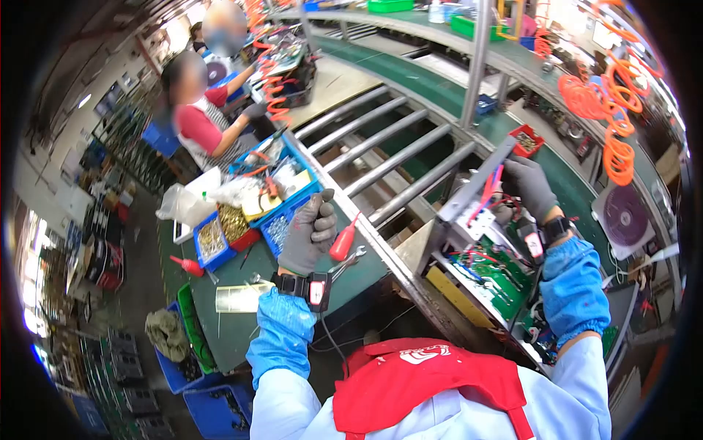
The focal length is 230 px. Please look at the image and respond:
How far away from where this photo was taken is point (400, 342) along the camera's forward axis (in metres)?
0.45

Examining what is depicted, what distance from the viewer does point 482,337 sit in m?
0.49

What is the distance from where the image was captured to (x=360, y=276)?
65.5 centimetres

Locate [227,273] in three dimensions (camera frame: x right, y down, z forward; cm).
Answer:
(-46.2, 21.2, 71.1)

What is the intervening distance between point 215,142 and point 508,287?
1.25 metres

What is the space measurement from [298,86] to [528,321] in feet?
4.36

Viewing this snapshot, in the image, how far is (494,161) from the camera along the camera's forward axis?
32.1 centimetres

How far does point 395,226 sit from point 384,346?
803mm

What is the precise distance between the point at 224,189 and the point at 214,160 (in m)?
0.48

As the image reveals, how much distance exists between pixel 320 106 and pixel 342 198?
66.0 centimetres

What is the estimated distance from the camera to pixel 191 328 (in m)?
0.97

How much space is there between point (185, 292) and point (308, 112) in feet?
4.28

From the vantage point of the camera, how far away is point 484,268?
1.195 feet

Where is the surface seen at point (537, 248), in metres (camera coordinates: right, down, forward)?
(0.300, 0.054, 0.274)

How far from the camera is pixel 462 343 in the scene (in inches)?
20.48

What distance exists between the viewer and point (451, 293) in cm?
52.3

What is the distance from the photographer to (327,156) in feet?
4.37

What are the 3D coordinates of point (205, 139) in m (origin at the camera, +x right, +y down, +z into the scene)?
(-0.736, -0.377, 0.892)
